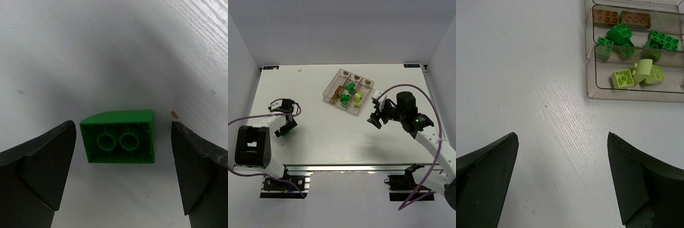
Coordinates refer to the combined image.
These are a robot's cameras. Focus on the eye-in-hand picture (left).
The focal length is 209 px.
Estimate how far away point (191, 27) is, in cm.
12.6
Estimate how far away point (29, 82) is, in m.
0.160
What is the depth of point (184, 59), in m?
0.133
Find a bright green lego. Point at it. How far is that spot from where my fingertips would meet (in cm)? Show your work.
Where the fingertips would meet: pixel (122, 126), depth ~ 14.9 cm
Bright green lego: pixel (119, 137), depth ~ 14.1 cm
Forward = object depth - fingertip depth = 14.1 - 14.9 = -0.8 cm
Right of the fingertips ~ -0.2 cm
Down from the fingertips ~ 0.6 cm
Distance = sqrt(forward**2 + right**2 + down**2) = sqrt((-0.8)**2 + (-0.2)**2 + 0.6**2) = 1.0 cm
